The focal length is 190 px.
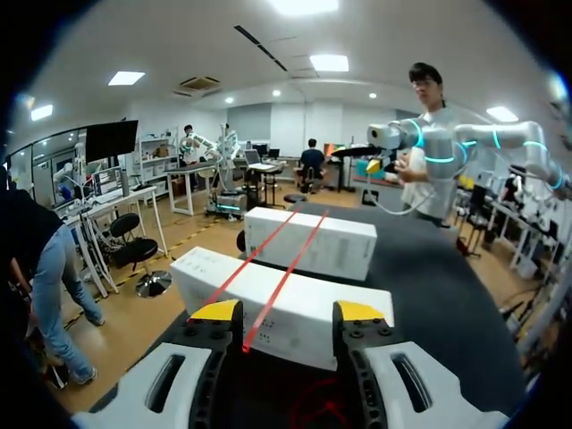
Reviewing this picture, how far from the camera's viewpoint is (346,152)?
536 millimetres

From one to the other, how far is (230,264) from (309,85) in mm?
4307

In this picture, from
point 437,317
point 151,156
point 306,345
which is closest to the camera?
point 306,345

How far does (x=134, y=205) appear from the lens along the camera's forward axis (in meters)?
3.309

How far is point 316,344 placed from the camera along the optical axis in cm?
17.4

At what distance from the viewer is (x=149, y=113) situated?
3.043m

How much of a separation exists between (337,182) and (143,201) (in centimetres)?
487.1

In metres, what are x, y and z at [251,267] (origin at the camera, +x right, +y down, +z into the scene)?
(-0.049, 0.059, 0.233)

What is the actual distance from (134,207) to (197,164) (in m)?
1.945

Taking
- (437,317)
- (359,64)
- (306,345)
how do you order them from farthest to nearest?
(359,64) → (437,317) → (306,345)

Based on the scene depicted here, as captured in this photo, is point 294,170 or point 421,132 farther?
point 294,170

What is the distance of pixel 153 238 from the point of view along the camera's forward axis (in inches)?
79.84

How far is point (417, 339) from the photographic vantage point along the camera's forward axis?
0.216 metres

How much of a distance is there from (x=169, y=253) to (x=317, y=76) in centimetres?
395.2

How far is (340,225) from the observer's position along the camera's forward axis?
37.5 cm

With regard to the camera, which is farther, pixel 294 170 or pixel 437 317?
pixel 294 170

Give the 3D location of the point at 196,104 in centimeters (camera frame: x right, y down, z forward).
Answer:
(-255.3, -318.1, 396.3)

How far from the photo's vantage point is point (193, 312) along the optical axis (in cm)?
24.3

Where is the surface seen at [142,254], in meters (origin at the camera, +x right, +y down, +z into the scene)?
(-1.110, 0.250, 1.093)

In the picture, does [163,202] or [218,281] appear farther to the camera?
[163,202]

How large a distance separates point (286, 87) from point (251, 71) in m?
0.966

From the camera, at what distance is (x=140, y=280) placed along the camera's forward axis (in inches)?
49.26

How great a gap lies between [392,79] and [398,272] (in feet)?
12.838
